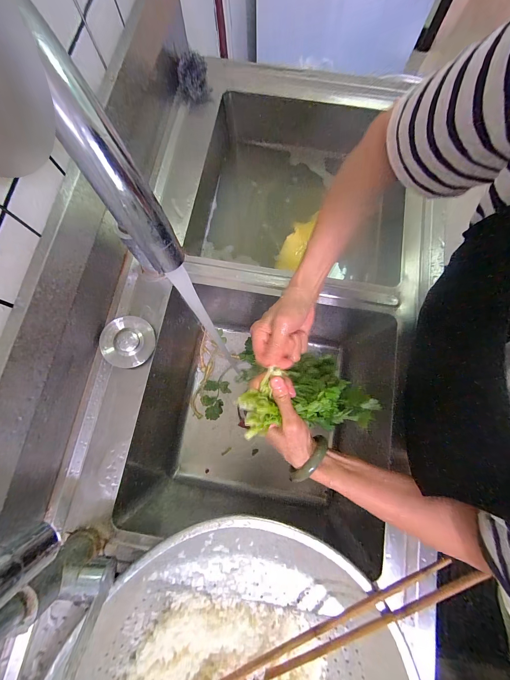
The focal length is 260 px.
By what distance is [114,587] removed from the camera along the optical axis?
335 millimetres

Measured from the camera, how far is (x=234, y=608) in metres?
0.365

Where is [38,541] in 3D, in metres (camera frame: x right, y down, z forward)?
(-0.108, 0.100, 0.131)

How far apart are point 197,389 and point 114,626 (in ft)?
1.366

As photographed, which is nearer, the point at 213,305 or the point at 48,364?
the point at 48,364

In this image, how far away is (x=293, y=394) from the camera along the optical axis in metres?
0.324

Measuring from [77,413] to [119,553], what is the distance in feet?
0.688

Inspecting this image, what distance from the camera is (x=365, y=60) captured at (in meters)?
1.129

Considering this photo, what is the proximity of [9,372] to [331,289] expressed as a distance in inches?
18.26

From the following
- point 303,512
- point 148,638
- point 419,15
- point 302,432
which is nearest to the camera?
point 302,432

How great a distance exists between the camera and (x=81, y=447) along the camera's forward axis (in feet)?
1.323

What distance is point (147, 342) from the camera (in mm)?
441

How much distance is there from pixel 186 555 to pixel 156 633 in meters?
0.137

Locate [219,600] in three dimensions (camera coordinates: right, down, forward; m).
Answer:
(-0.049, 0.366, 0.370)

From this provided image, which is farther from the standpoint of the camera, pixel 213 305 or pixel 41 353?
pixel 213 305

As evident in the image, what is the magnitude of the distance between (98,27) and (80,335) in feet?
1.589

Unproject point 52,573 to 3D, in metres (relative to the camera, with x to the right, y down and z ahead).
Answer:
(-0.230, 0.265, 0.300)

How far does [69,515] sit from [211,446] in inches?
12.26

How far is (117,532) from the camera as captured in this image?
1.266ft

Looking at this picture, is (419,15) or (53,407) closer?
(53,407)

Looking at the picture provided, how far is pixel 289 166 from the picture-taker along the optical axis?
0.688 meters

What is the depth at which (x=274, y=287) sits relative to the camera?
46.5 cm

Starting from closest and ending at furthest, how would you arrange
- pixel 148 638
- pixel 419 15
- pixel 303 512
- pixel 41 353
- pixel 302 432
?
1. pixel 302 432
2. pixel 41 353
3. pixel 148 638
4. pixel 303 512
5. pixel 419 15
